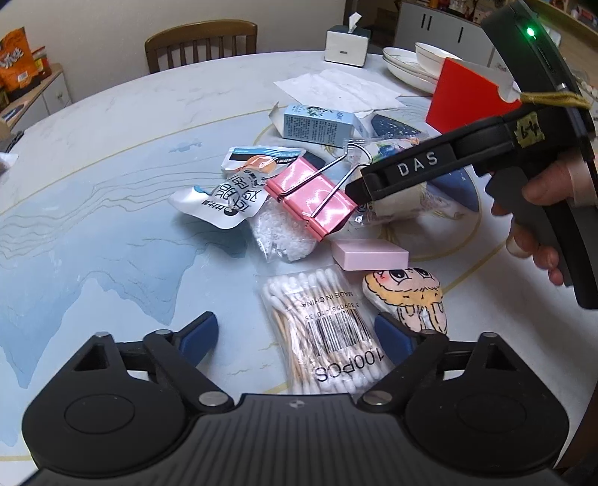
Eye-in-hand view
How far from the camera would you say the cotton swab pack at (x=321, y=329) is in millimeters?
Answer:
About 142 millimetres
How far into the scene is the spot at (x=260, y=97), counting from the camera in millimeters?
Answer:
About 353 millimetres
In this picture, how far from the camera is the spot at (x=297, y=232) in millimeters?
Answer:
About 183 millimetres
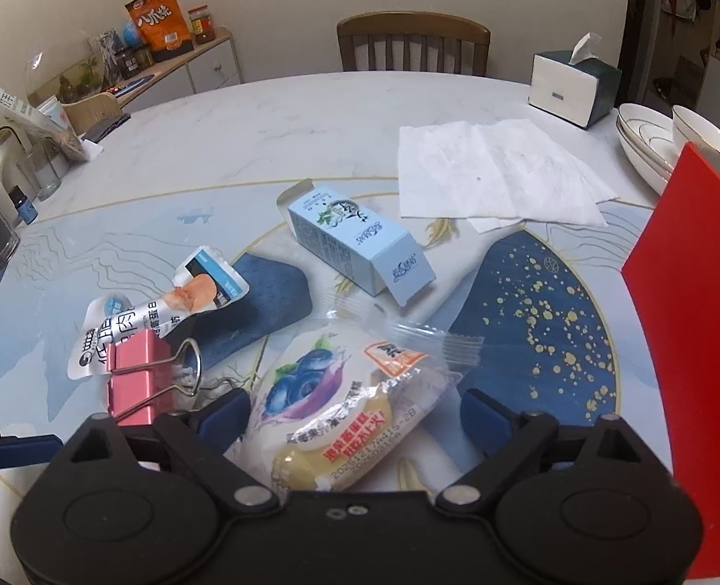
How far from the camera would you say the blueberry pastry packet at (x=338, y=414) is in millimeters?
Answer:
About 109 millimetres
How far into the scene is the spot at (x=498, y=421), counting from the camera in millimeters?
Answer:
About 103 millimetres
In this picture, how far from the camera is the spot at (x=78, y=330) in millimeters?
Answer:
About 204 millimetres
